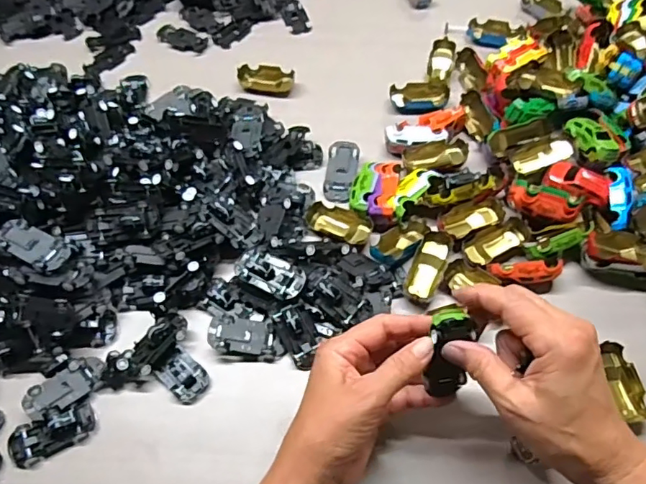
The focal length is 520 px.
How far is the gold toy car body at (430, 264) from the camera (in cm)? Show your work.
Edges: (441, 232), (414, 304)
Actual span ≈ 6.9 cm
Span in pixels = √((441 - 414)² + (304 - 232)²) = 77 px
Depth = focal length × actual span / span in pixels = 520 × 6.9 / 77 = 46.6 cm
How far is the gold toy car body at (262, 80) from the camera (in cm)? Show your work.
Edges: (236, 76), (294, 84)
Actual span ≈ 6.7 cm
Span in pixels = √((294 - 236)² + (84 - 76)²) = 59 px
Depth = focal length × actual span / span in pixels = 520 × 6.7 / 59 = 59.1 cm
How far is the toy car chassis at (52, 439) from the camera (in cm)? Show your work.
Edges: (8, 456), (95, 413)
Actual span ≈ 7.5 cm
Span in pixels = √((95 - 8)² + (456 - 413)²) = 97 px
Depth = focal length × actual span / span in pixels = 520 × 7.5 / 97 = 40.2 cm
